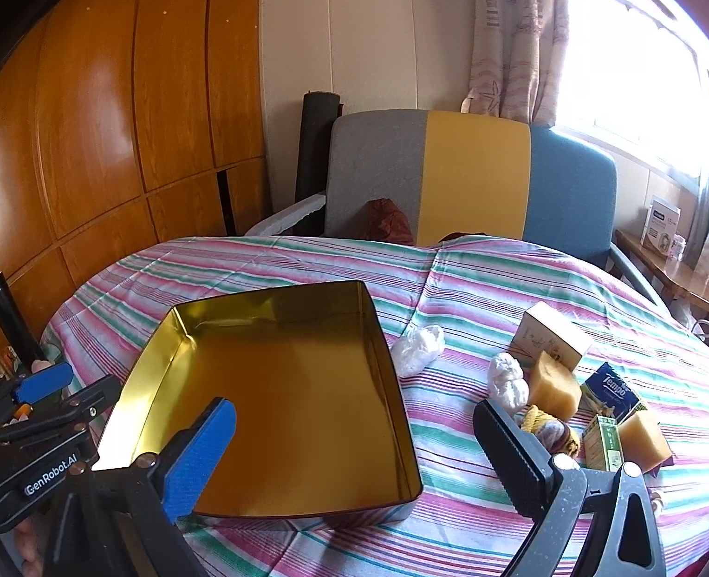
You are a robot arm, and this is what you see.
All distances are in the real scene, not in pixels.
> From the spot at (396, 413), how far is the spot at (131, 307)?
19.9 inches
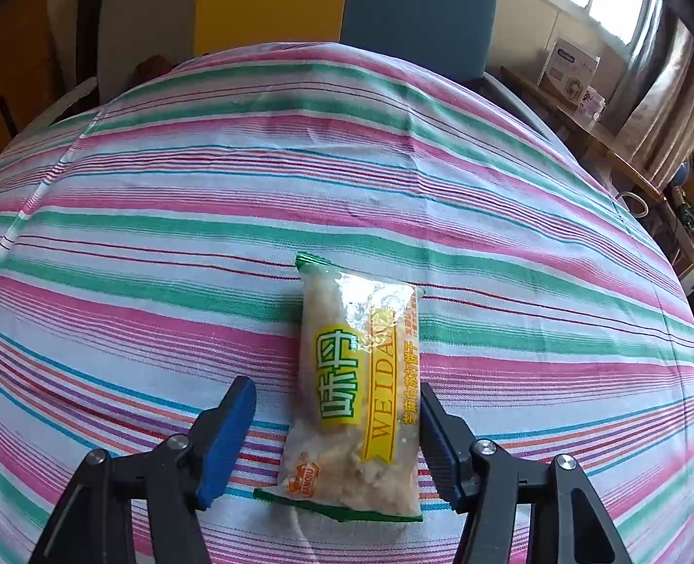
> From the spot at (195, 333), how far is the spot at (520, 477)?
5.2 inches
